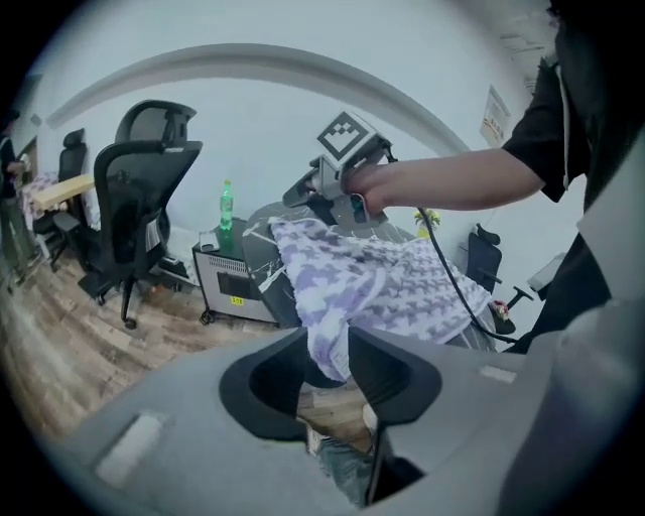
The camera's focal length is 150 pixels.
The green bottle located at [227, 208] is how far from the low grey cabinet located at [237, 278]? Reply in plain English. The Euclidean distance from the low grey cabinet located at [237, 278] to the green bottle located at [227, 208] measures 333 mm.
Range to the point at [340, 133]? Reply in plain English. The depth of the point at [340, 133] is 162 mm.
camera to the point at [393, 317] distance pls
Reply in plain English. In camera coordinates, the point at [393, 317] has a depth of 195 mm.
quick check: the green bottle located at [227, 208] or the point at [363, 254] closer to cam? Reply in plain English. Between the green bottle located at [227, 208] and the point at [363, 254], the one more in the foreground is the point at [363, 254].
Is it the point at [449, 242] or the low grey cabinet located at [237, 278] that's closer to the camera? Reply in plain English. Of the point at [449, 242] and the low grey cabinet located at [237, 278], the one in front from the camera's view is the low grey cabinet located at [237, 278].
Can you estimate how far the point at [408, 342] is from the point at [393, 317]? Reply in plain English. The point at [393, 317] and the point at [408, 342] sit about 150 mm from each other.
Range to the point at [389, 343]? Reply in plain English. The picture puts the point at [389, 343] at a depth of 65 mm.
